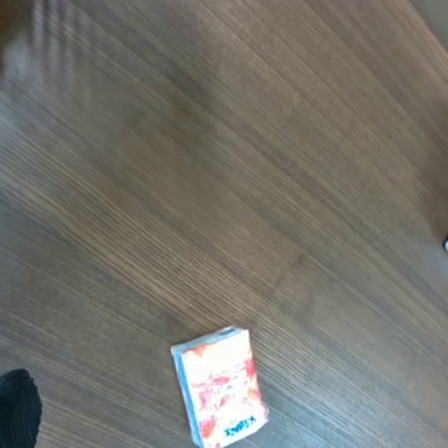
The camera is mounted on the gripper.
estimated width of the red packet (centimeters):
5.3
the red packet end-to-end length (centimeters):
7.5
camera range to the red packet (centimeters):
29.3
